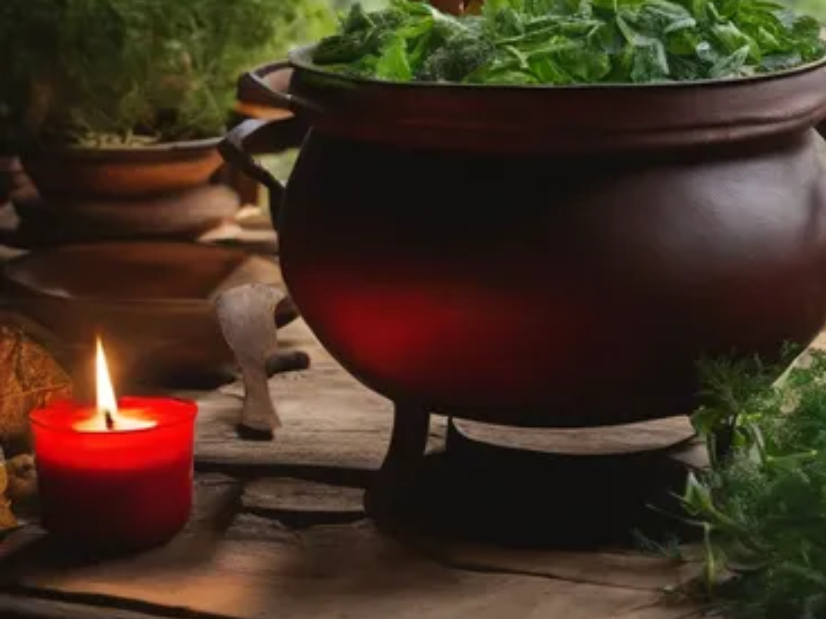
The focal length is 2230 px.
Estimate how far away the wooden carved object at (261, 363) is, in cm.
277.9
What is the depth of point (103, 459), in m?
2.33
